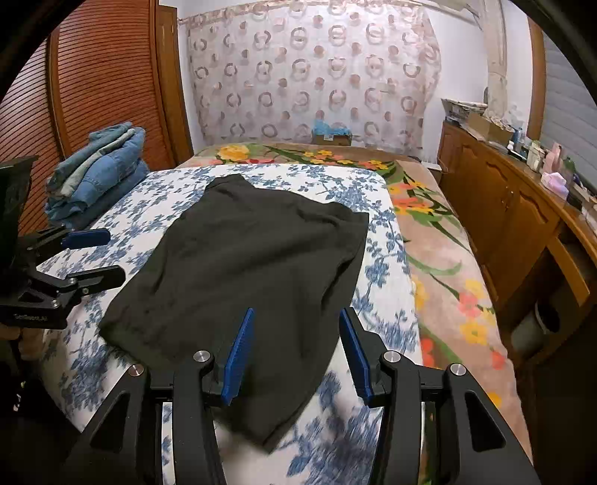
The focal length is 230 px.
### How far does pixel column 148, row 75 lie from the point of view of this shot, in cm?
85.4

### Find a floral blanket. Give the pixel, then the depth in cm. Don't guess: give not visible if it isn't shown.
column 440, row 261, 55.0 centimeters

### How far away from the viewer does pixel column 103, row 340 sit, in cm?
14.4

